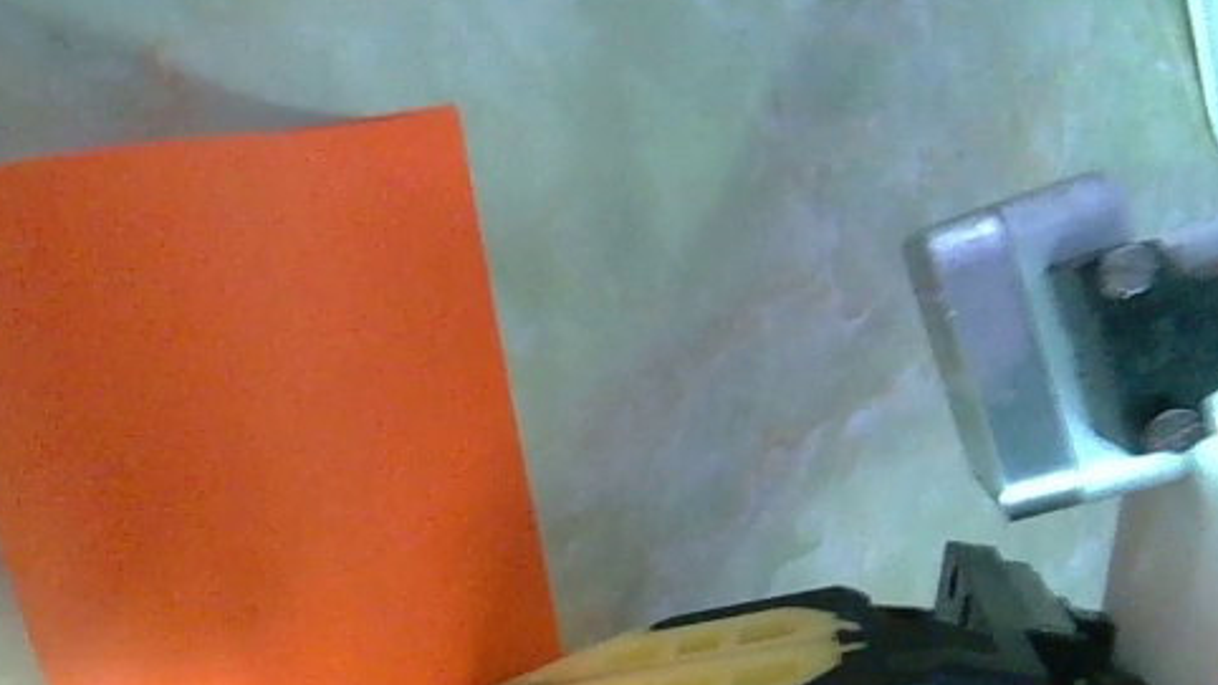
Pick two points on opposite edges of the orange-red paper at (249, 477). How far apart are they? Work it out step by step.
Physical size: about 8.1 cm
Edges: (6, 561), (507, 388)
Apparent size = sqrt((507 - 6)^2 + (561 - 388)^2) = 530 px
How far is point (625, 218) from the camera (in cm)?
18.4
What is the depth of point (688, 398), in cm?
20.1
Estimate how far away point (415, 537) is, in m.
0.161
